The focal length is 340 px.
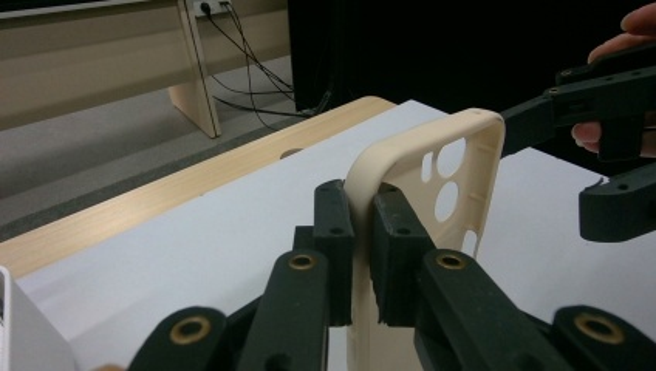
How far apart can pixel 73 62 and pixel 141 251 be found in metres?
1.324

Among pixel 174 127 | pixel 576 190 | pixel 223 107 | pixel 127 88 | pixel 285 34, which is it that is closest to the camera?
pixel 576 190

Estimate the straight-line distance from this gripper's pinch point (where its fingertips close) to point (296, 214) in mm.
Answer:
271

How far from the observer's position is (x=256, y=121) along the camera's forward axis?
195.5 centimetres

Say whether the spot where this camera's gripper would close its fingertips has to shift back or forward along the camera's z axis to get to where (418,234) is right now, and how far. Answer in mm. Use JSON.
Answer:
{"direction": "back", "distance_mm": 43}

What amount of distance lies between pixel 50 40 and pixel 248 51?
77.3 cm

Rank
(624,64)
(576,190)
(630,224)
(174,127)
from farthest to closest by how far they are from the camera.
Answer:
1. (174,127)
2. (576,190)
3. (624,64)
4. (630,224)

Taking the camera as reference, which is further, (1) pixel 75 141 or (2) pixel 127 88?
(1) pixel 75 141

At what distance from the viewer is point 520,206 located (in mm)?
384

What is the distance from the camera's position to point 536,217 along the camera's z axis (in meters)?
0.370

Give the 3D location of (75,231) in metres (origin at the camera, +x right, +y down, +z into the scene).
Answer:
(-0.295, 0.054, 0.390)

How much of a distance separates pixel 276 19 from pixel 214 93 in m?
0.765

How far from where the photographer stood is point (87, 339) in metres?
0.264

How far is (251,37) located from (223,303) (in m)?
1.597

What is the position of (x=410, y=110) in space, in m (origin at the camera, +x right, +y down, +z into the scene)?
(0.145, -0.128, 0.573)

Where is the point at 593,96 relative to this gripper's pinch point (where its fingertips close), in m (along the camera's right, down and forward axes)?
(0.124, -0.051, 0.055)

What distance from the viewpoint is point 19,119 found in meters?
1.255

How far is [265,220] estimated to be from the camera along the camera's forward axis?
371 mm

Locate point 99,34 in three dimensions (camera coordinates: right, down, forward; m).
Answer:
(-0.866, -0.576, 1.270)

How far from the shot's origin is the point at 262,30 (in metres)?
1.646

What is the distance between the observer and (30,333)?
19.6 cm

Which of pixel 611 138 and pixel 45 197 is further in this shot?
pixel 45 197

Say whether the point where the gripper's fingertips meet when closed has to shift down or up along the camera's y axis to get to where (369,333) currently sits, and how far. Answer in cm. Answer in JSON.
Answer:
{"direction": "down", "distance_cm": 4.4}

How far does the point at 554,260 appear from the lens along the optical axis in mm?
324

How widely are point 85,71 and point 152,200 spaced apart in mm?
1222

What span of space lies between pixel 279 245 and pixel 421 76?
3.493ft

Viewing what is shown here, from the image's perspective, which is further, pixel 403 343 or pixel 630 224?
pixel 403 343
